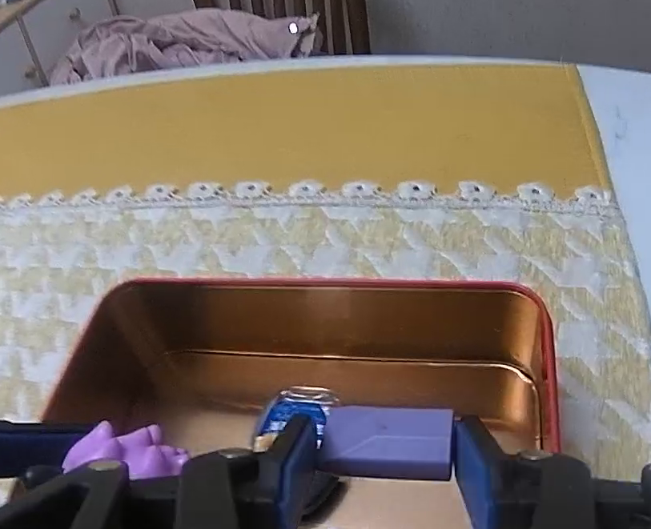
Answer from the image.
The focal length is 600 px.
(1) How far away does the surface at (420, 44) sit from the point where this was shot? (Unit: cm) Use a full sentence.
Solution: Along the camera's viewing axis, the surface at (420, 44) is 116.3 cm out.
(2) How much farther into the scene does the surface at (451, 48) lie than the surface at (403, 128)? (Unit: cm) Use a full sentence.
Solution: The surface at (451, 48) is farther from the camera than the surface at (403, 128) by 74.6 cm.
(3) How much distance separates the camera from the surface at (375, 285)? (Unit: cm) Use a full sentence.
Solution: Measured from the camera, the surface at (375, 285) is 22.7 cm away.
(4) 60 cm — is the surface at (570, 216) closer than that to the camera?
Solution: Yes.
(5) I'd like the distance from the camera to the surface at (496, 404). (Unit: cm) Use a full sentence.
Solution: The photo places the surface at (496, 404) at a depth of 23.8 cm.
